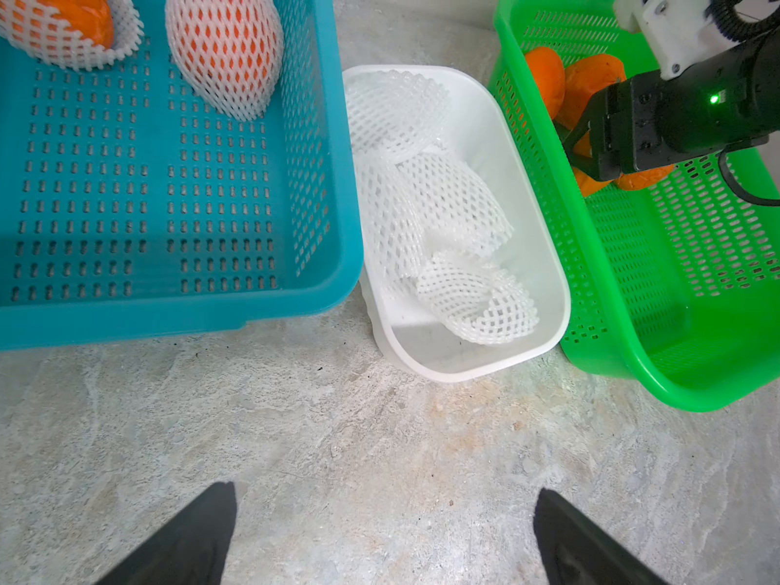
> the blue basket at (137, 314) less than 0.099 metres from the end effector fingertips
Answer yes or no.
no
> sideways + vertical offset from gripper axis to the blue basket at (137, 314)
0.108 metres to the left; 0.022 metres up
